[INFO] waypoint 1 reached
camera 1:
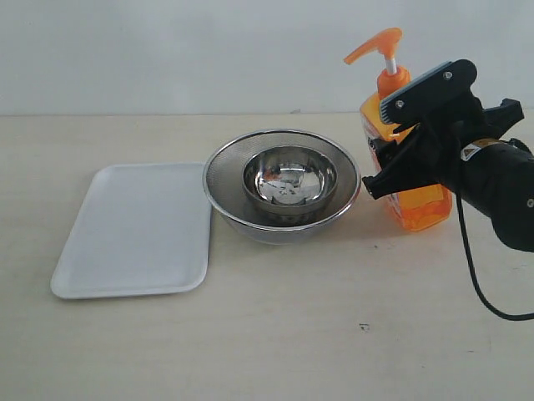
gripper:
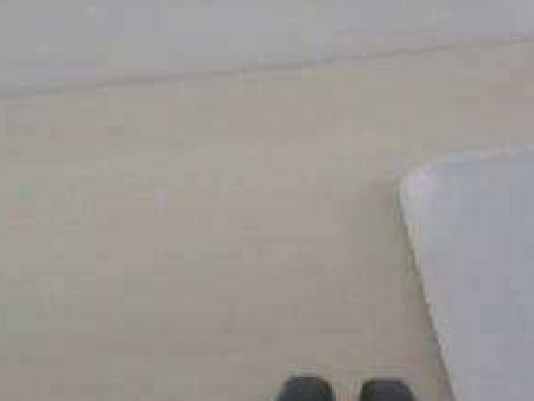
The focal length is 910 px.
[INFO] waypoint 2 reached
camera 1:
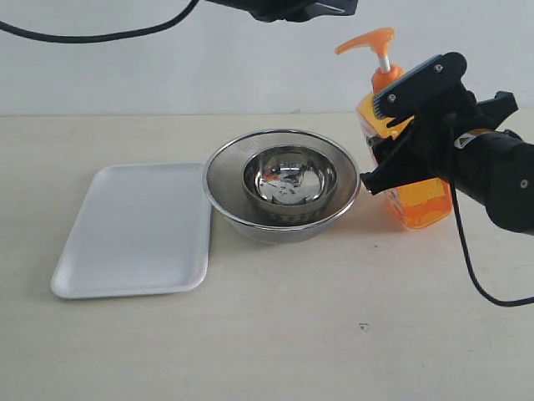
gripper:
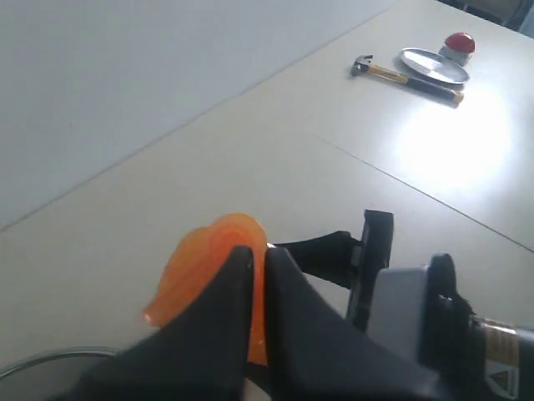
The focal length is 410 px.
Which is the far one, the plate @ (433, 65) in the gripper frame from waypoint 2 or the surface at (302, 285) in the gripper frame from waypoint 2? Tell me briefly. I'd go with the plate @ (433, 65) in the gripper frame from waypoint 2.
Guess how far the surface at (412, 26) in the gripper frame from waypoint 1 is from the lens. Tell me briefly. The surface at (412, 26) in the gripper frame from waypoint 1 sits about 65.4 cm away.
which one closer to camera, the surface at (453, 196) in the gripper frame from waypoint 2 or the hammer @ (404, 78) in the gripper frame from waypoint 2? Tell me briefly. That would be the surface at (453, 196) in the gripper frame from waypoint 2.
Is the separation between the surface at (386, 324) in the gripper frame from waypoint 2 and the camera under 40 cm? yes
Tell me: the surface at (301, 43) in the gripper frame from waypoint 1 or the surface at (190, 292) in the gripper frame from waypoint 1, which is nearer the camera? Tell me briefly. That would be the surface at (190, 292) in the gripper frame from waypoint 1.
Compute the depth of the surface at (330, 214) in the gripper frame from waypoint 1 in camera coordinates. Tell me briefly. Roughly 49.3 cm.
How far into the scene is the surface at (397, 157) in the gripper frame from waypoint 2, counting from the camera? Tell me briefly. Close to 74.6 cm.
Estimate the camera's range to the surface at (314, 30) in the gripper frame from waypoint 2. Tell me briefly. I'd estimate 93.5 cm.
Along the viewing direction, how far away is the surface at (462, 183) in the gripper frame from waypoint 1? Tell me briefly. That's 49.7 cm.
